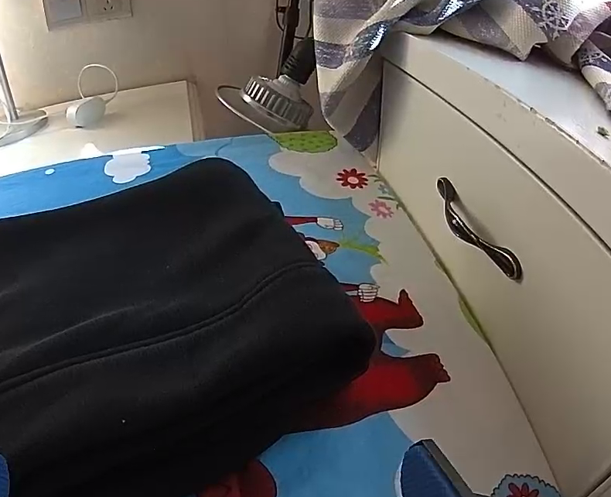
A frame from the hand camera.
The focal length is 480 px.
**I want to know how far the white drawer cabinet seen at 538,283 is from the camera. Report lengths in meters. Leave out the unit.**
0.293

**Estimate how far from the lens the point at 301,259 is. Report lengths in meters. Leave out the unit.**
0.281

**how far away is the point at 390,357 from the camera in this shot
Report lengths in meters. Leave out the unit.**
0.336

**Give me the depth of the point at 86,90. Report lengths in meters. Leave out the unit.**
0.867

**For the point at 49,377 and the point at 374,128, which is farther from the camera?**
point at 374,128

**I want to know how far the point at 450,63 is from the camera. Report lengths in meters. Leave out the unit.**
0.354

